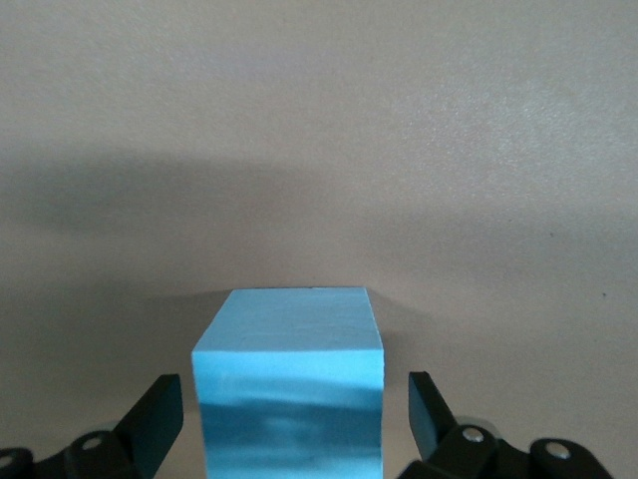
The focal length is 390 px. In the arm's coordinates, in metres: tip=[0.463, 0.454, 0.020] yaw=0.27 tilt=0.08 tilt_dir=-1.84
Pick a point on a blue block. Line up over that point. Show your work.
Blue block: at (289, 394)
Where the gripper would land: (296, 381)
Offset right in the picture ≈ 0.003 m
Offset up in the picture ≈ 0.019 m (measured in the arm's xy plane; from this camera angle, the point appears below the landing spot)
Picture right, in the arm's axes = (cos(yaw), sin(yaw)) = (cos(0.27), sin(0.27)) = (0.964, 0.267)
Picture up, in the arm's axes = (-sin(yaw), cos(yaw)) = (-0.267, 0.964)
Move = offset right · picture right + offset up · picture up = 0.003 · (0.964, 0.267) + 0.019 · (-0.267, 0.964) = (-0.002, 0.019) m
Goal = tip + move = (0.463, 0.454) + (-0.002, 0.019) = (0.461, 0.473) m
Distance to move = √((-0.002)² + 0.019²) = 0.019 m
Lined up before the move (within 0.02 m)? 0.019 < 0.02, so yes
